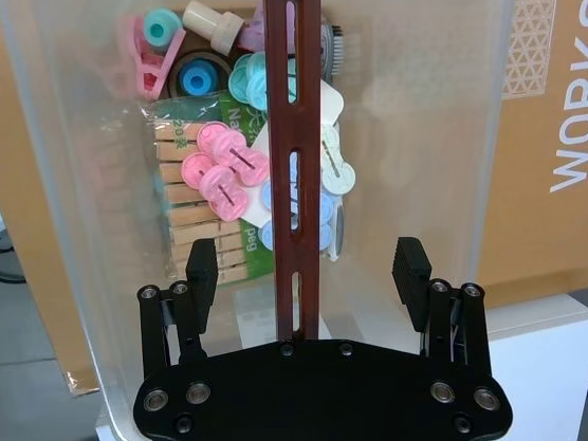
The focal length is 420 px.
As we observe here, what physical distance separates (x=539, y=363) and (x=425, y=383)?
40.5 cm

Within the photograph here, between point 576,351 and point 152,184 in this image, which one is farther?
point 576,351

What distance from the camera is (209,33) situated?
27.3 centimetres

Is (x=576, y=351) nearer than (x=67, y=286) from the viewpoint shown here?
No

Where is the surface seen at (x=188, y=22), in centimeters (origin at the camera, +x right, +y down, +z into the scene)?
(-7.1, -13.3, 27.0)

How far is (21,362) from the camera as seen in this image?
0.900 metres

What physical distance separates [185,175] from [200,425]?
204 mm

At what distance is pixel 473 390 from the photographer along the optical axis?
11.2 centimetres

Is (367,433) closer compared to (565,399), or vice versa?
(367,433)

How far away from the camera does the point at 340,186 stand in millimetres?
295

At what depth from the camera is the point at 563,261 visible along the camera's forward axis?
439 millimetres

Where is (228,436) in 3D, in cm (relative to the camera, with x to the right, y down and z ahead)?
(-1.6, 5.2, 10.0)

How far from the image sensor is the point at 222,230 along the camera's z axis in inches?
12.17

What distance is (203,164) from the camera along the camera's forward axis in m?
0.280

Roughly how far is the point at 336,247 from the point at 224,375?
259 mm

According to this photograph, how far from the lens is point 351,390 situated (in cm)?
11.1

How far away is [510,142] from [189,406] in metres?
0.360
